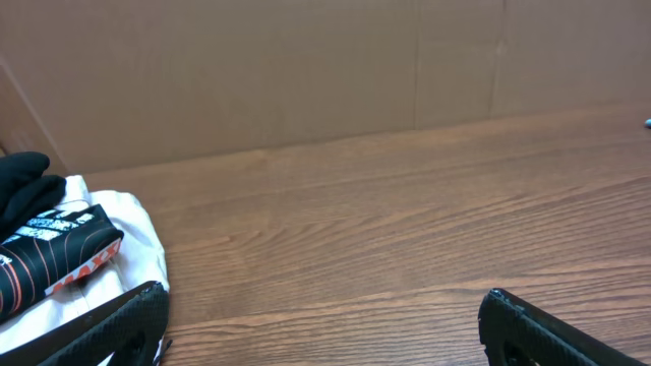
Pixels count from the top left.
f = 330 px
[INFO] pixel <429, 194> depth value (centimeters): 44
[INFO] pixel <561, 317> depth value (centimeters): 26
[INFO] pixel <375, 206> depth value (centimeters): 42
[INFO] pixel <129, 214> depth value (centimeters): 38
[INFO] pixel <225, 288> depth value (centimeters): 33
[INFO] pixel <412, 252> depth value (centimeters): 34
